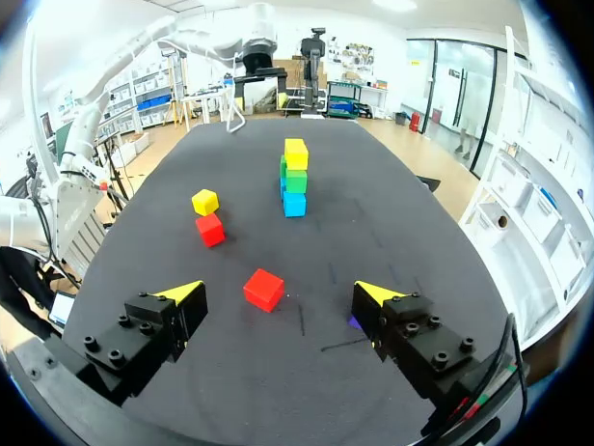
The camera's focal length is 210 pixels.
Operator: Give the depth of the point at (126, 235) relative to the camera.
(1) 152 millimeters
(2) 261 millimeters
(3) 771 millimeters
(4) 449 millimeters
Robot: 2
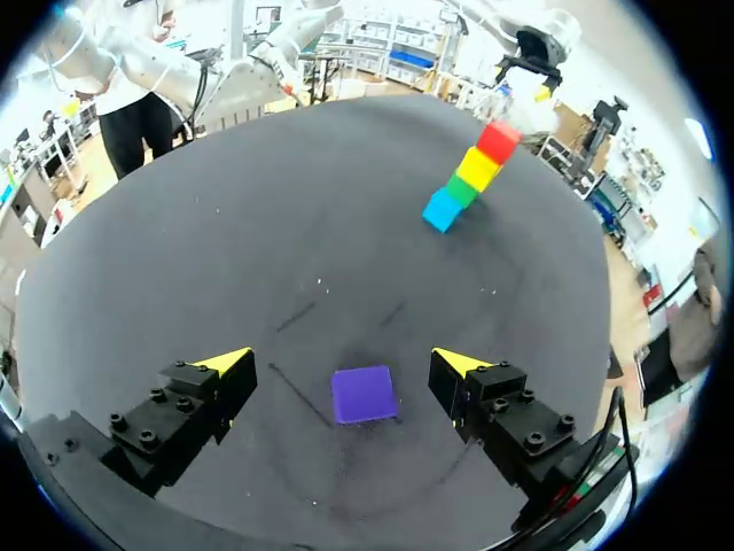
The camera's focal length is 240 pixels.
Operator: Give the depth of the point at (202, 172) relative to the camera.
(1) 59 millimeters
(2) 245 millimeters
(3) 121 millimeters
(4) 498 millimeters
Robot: 2
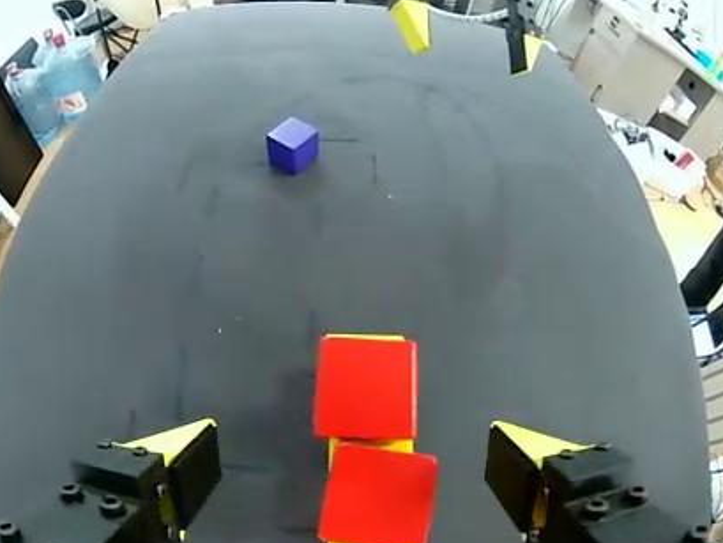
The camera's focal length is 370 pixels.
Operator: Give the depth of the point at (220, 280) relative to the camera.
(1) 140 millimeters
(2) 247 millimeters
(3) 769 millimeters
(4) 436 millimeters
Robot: 2
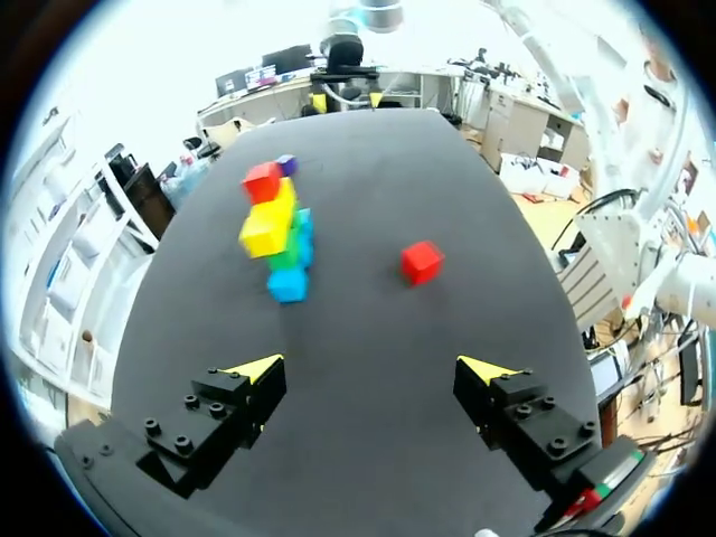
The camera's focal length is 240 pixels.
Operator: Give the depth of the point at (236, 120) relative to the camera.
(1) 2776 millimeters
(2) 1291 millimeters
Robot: 2
